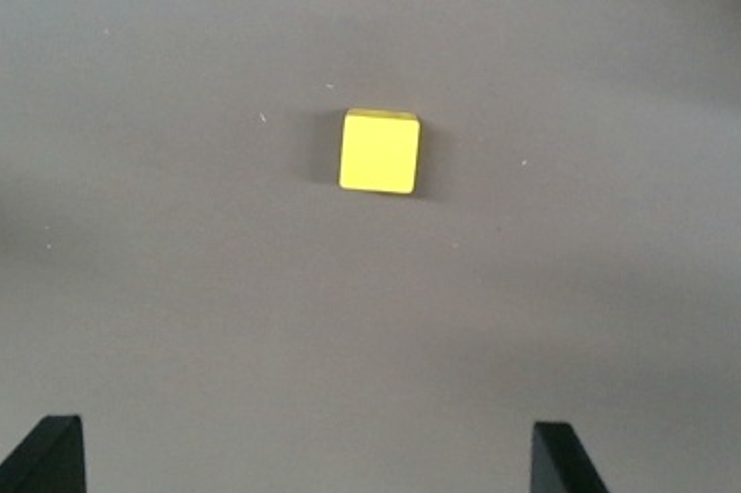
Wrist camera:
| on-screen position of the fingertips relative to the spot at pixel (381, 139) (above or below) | below |
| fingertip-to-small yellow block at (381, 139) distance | 35.5 centimetres |
